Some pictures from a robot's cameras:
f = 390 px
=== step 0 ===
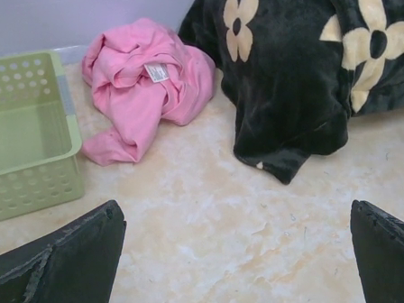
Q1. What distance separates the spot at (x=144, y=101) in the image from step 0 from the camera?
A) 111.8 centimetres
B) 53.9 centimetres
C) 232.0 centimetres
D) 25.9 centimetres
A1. B) 53.9 centimetres

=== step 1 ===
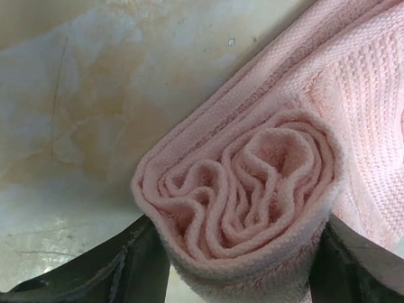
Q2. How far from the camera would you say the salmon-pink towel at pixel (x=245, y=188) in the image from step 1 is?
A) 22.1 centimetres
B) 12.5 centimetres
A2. B) 12.5 centimetres

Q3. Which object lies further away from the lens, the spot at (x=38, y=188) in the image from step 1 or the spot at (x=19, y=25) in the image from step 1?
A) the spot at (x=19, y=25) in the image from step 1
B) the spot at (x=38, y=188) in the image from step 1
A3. B) the spot at (x=38, y=188) in the image from step 1

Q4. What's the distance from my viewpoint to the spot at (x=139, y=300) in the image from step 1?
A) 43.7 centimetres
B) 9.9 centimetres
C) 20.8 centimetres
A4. B) 9.9 centimetres

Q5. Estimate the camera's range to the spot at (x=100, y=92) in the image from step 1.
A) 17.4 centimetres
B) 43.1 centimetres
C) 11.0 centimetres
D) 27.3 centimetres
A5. C) 11.0 centimetres

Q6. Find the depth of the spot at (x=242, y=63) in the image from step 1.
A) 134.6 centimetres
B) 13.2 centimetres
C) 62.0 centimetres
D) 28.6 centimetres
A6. B) 13.2 centimetres

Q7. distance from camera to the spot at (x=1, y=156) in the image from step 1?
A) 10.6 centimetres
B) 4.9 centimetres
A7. A) 10.6 centimetres

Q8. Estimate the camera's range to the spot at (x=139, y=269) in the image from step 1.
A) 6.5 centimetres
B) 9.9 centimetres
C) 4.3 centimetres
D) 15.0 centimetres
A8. B) 9.9 centimetres

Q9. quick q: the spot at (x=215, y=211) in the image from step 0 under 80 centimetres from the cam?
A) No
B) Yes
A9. B) Yes

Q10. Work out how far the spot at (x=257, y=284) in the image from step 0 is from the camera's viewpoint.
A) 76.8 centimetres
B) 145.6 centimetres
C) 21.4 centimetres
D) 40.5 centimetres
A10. D) 40.5 centimetres

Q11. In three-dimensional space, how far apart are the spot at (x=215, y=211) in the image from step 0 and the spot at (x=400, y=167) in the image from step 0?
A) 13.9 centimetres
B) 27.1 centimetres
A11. B) 27.1 centimetres

